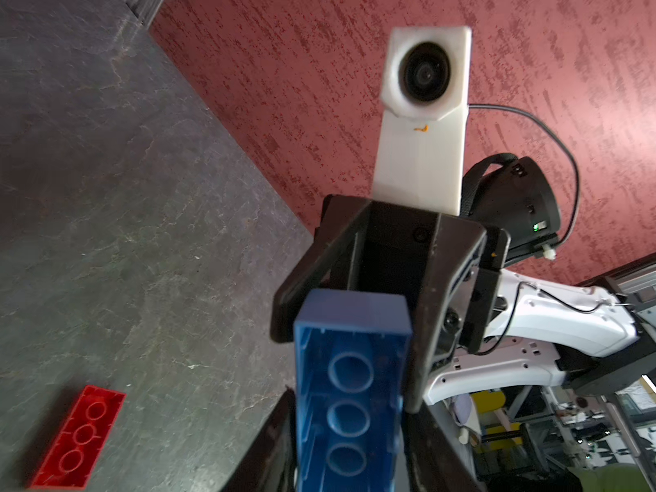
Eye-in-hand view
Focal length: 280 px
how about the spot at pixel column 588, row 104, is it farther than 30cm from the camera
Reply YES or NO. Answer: YES.
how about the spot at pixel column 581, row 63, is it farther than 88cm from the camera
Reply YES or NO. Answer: NO.
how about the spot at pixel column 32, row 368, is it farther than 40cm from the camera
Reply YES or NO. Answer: NO.
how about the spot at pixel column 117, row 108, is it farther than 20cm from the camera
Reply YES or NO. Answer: YES.
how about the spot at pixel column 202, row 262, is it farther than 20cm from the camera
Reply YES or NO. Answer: YES.
